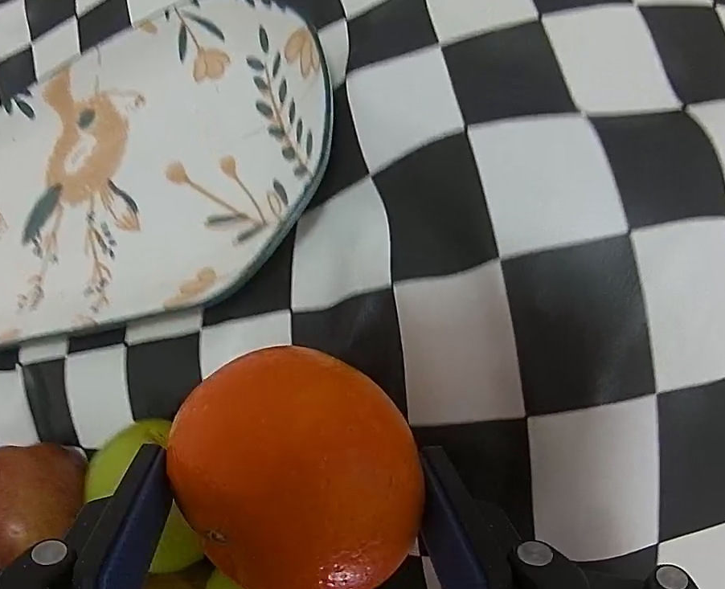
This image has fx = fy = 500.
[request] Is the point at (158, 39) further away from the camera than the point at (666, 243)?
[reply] Yes
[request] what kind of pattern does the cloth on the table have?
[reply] black and white checks
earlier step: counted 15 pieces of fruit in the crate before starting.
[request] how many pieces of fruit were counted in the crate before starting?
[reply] there were 15 pieces of fruit counted in the crate.
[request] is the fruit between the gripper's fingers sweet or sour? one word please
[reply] unknown
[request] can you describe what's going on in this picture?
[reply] a gripper is holding a round orange fruit over a table covered with a checked cloth. there's some other fruit, red and green, at the bottom left. a pale tray with a plant design sits at the upper left.
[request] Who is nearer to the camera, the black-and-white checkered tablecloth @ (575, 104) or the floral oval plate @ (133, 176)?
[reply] The black-and-white checkered tablecloth
